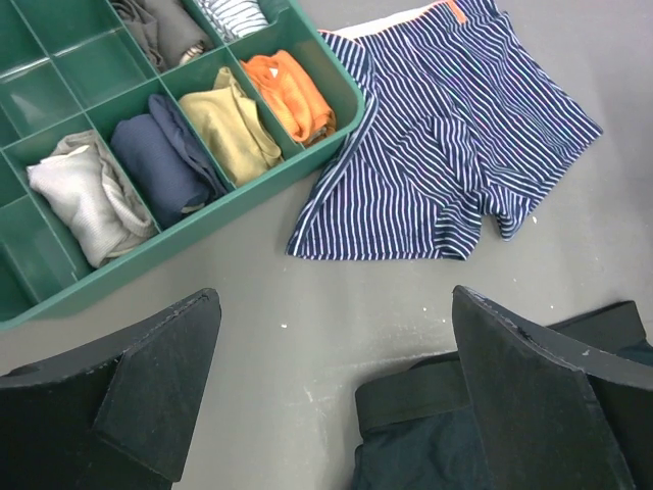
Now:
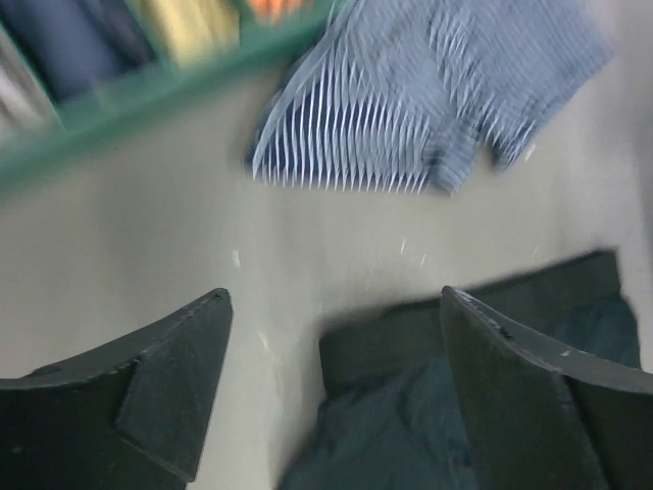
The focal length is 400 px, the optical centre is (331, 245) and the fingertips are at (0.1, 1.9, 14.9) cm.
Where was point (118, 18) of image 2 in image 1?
[198, 157]
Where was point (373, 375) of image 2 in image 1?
[403, 421]
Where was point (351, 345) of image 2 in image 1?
[381, 393]
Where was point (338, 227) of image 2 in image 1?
[368, 296]
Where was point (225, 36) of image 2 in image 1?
[272, 157]
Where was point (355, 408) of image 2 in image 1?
[387, 451]
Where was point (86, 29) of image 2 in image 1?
[178, 168]
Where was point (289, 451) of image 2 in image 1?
out of view
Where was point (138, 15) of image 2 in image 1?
[209, 154]
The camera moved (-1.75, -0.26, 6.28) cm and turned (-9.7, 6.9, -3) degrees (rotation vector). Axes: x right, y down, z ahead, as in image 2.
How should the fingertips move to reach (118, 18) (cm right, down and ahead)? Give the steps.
In image 1: (198, 157)
Lens distortion: small
Without the rotation = (198, 157) rotated by (9.7, -6.9, 3) degrees = (140, 67)
Disparity in y = 67 − 18 = 49 px
Pixels from centre = 67 − 245 = -178 px
Depth = (focal length × move down − pixels from centre × move ahead) ÷ disparity = (400 × (-0.26) − (-178) × 6.28) ÷ 49 = (-104 − (-1117.84)) ÷ 49 = 1013.84 ÷ 49 = 20.7 cm
Right of the camera ≈ -11.1 cm
Down from the camera ≈ -11.9 cm
Offset = (right, down, depth) − fingertips = (-11.1, -11.9, 20.7) − (0.1, 1.9, 14.9) = (-11.2, -13.8, 5.8) cm
Would the fingertips close on that exact spot? no
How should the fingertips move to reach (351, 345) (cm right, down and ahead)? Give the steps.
In image 1: (381, 393)
Lens distortion: small
Without the rotation = (381, 393) rotated by (9.7, -6.9, 3) degrees = (326, 320)
Disparity in x = 326 − 351 = -25 px
Pixels from centre = 326 − 331 = -5 px
Depth = (focal length × move right − pixels from centre × move ahead) ÷ disparity = (400 × (-1.75) − (-5) × 6.28) ÷ (-25) = (-700 − (-31.4)) ÷ (-25) = -668.6 ÷ (-25) = 26.7 cm
Right of the camera = (x − centre x) × depth ÷ focal length = (351 − 331) × 26.7 ÷ 400 = 1.3 cm
Down from the camera = (y − centre y) × depth ÷ focal length = (345 − 245) × 26.7 ÷ 400 = 6.7 cm
Offset = (right, down, depth) − fingertips = (1.3, 6.7, 26.7) − (0.1, 1.9, 14.9) = (1.2, 4.8, 11.8) cm
Would the fingertips close on that exact spot? no
